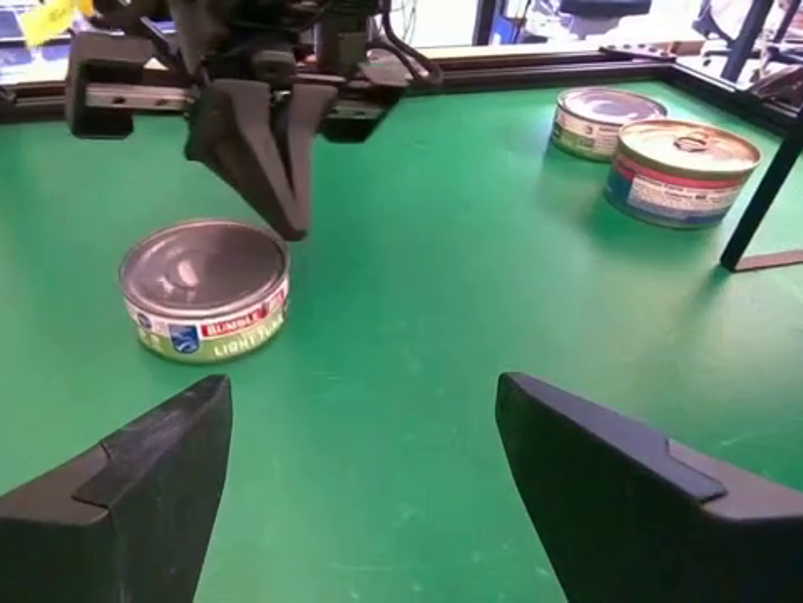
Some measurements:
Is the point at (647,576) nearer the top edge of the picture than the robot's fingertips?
no
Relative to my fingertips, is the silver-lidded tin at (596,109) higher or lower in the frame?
higher
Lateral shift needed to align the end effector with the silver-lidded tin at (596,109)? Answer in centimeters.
right: 21.3
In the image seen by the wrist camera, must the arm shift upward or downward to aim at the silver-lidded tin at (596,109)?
up
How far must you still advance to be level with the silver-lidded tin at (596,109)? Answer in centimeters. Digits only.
37.8
